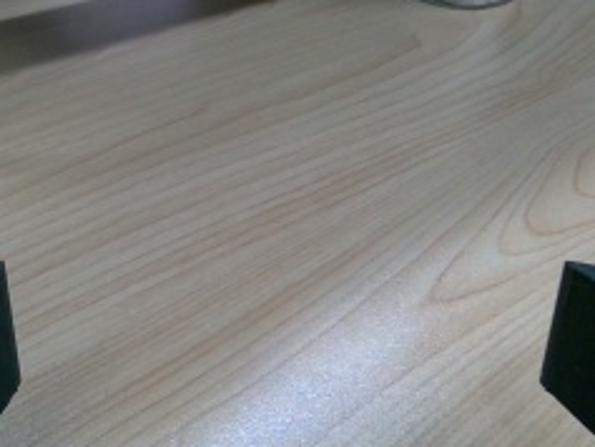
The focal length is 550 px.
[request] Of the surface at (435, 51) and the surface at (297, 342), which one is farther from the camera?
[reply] surface at (435, 51)
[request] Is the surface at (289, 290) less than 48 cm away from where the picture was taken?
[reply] yes
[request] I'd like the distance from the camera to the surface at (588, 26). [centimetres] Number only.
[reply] 43.7
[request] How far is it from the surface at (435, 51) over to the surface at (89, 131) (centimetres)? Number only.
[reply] 23.9
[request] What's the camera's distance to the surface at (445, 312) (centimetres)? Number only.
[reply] 19.9
